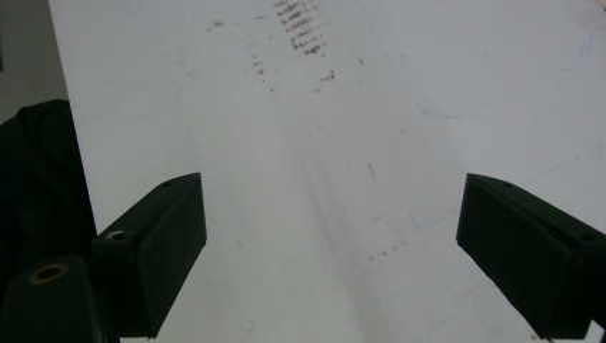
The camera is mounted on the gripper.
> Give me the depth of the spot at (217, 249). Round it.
25 centimetres.
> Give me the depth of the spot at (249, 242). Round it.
25 centimetres.
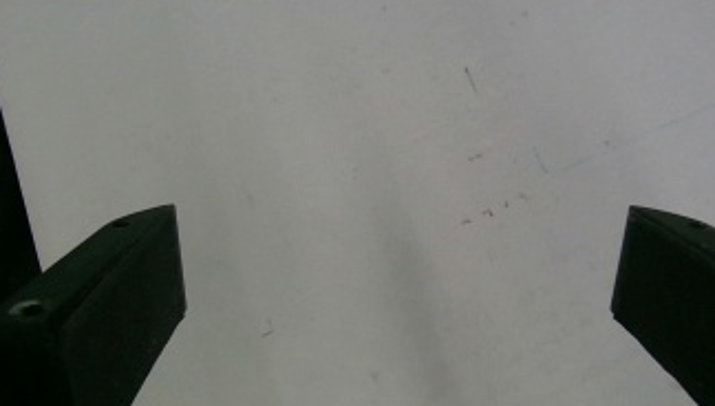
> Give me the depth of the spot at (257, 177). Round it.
24 centimetres.
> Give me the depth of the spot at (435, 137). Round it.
24 centimetres.
